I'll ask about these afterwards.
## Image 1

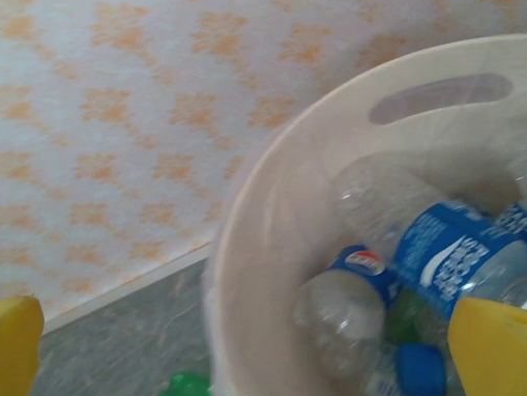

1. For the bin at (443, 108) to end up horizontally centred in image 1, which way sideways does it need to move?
Left.
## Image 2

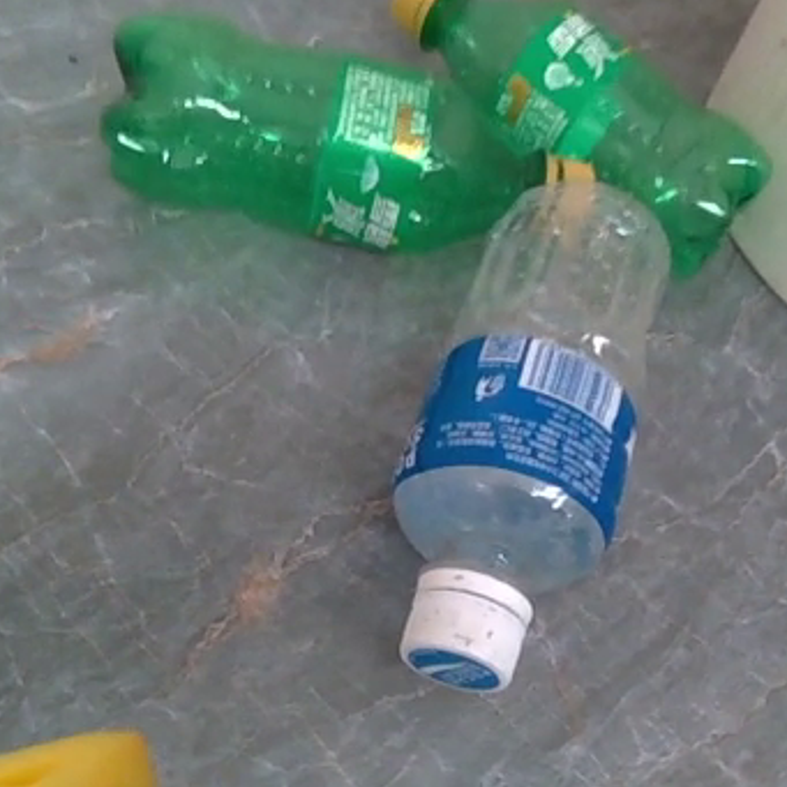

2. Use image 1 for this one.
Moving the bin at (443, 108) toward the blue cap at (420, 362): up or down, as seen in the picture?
Down.
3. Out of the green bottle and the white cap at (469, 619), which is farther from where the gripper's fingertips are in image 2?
The green bottle.
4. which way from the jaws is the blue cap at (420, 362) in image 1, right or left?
Right.
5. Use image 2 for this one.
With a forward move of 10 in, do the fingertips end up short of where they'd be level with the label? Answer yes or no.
No.
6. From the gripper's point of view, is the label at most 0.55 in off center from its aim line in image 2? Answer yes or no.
No.
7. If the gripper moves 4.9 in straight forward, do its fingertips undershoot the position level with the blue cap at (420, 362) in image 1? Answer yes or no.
No.
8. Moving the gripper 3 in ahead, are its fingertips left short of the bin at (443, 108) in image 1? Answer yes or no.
Yes.
